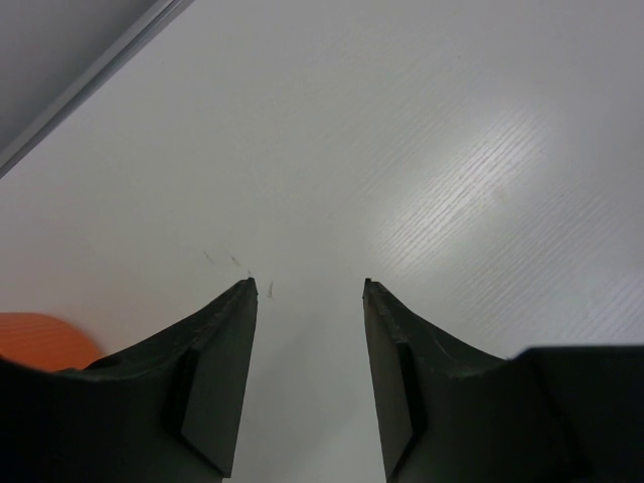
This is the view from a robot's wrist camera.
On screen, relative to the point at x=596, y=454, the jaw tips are higher.
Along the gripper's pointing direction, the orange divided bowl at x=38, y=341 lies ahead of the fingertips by 3.2 cm.
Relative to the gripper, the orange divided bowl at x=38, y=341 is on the left.
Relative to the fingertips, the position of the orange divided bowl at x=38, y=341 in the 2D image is lower.
